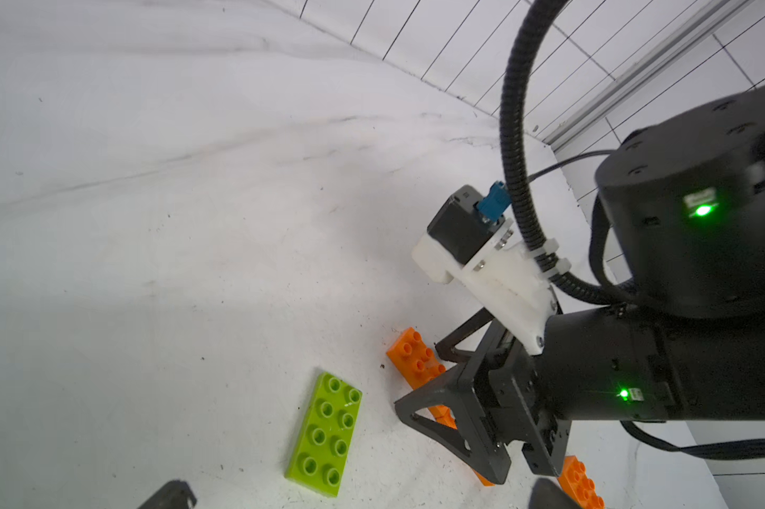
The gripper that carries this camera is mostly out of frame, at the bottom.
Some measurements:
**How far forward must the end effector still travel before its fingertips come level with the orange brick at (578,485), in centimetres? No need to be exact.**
15

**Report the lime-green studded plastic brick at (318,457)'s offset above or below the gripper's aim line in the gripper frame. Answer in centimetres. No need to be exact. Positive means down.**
9

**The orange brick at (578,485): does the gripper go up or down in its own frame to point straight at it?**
down

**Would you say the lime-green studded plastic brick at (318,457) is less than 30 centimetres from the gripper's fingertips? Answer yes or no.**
Yes.

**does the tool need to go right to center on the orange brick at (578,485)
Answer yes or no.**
Yes.

